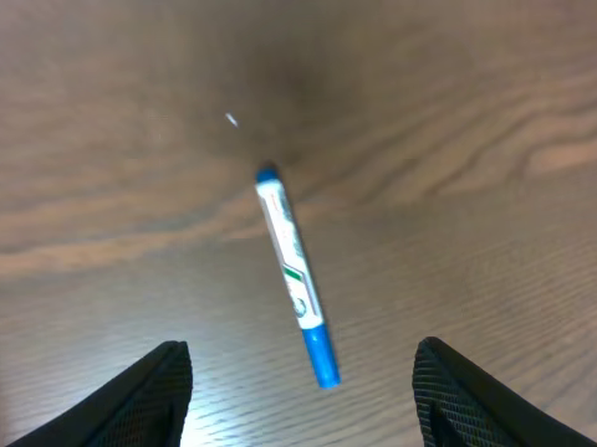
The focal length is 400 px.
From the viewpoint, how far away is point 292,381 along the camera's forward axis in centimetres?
25.6

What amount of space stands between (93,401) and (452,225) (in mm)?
258

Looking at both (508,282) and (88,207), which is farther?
(508,282)

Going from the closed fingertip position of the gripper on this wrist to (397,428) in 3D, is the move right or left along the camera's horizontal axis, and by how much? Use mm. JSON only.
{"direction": "right", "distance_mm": 65}

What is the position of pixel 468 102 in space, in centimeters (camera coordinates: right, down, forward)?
(12.2, -8.7, 28.9)

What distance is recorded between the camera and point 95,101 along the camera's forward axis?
253mm

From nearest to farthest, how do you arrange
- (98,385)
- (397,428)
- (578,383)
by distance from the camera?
(98,385) < (397,428) < (578,383)

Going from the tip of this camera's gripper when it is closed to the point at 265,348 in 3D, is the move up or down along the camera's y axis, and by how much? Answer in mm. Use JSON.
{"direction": "down", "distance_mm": 45}

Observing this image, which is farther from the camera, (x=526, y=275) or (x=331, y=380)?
(x=526, y=275)

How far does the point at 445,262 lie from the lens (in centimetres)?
27.7

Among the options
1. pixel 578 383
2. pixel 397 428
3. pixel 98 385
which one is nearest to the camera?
pixel 98 385

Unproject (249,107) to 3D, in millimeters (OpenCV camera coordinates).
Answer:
(-32, -77, 266)

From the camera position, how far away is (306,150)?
0.269 m

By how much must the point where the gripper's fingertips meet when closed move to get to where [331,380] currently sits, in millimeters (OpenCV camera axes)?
(21, 63, 155)

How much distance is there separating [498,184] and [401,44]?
0.399 ft

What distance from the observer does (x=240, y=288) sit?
0.256m

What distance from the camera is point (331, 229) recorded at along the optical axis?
267 millimetres

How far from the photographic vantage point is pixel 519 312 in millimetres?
281

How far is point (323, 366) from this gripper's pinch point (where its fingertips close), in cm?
16.4

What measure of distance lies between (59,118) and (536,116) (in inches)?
12.94

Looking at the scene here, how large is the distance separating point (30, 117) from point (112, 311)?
13.0cm

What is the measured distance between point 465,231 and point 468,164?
48 millimetres

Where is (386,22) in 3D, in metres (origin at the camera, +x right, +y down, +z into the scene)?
(0.062, -0.143, 0.285)

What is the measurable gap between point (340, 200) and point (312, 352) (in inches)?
3.89

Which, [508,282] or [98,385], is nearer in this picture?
[98,385]

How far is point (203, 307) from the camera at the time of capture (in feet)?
0.827

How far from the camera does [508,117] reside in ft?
0.959
